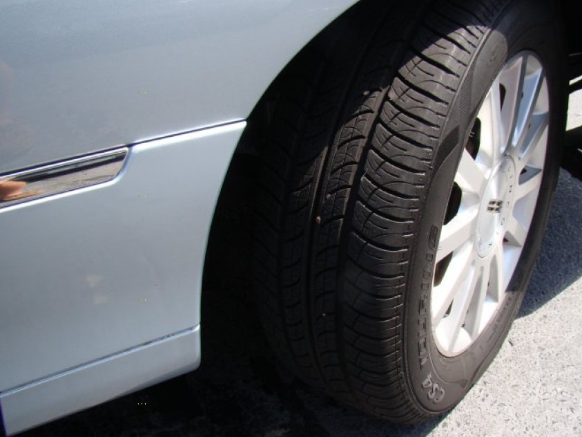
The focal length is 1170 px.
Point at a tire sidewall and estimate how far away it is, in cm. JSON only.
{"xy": [470, 93], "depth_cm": 160.7}
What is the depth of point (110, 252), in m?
1.405
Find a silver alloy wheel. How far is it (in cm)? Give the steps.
Pixel: (491, 205)
Opposite edges: (450, 355), (533, 53)
Apparent span = √((533 − 450)² + (355 − 53)²) = 313 px
Real span ≈ 49.6 cm
Depth = focal length × real span ÷ apparent span = 1170 × 49.6 ÷ 313 = 185.4 cm
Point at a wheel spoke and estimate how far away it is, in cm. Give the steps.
Pixel: (511, 95)
Opposite edges: (505, 147), (518, 57)
Apparent span = √((518 − 505)² + (147 − 57)²) = 91 px
Real span ≈ 13.8 cm
Depth = focal length × real span ÷ apparent span = 1170 × 13.8 ÷ 91 = 177.4 cm
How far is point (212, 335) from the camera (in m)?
2.053
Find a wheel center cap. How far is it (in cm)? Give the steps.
Pixel: (496, 207)
Opposite edges: (482, 257), (509, 157)
Apparent span = √((509 − 482)² + (257 − 157)²) = 104 px
Real span ≈ 16.7 cm
Depth = focal length × real span ÷ apparent span = 1170 × 16.7 ÷ 104 = 187.9 cm
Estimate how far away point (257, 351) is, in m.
2.026
